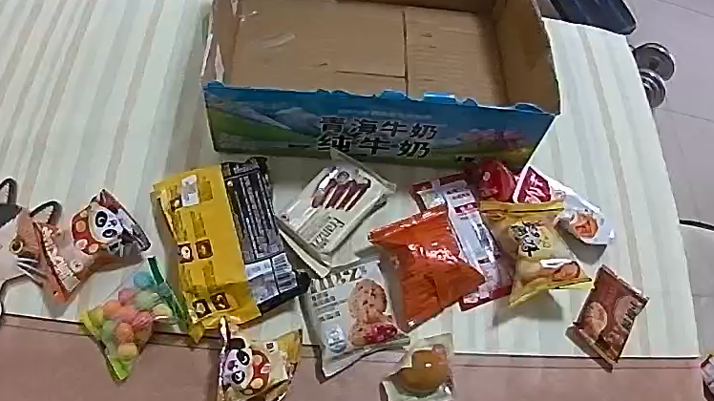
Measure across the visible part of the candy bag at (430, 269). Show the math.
True span ≈ 9.4 cm
Opposite edges: (410, 216), (445, 307)
Apparent span = √((445 − 410)² + (307 − 216)²) = 97 px
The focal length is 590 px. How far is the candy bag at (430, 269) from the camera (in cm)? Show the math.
Depth = focal length × true span ÷ apparent span = 590 × 9.4 ÷ 97 = 57.2 cm
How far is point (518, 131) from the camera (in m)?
0.526
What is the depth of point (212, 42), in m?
0.555
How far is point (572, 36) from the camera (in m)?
0.728
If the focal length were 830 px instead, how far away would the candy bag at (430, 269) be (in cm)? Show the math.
Depth = focal length × true span ÷ apparent span = 830 × 9.4 ÷ 97 = 80.4 cm
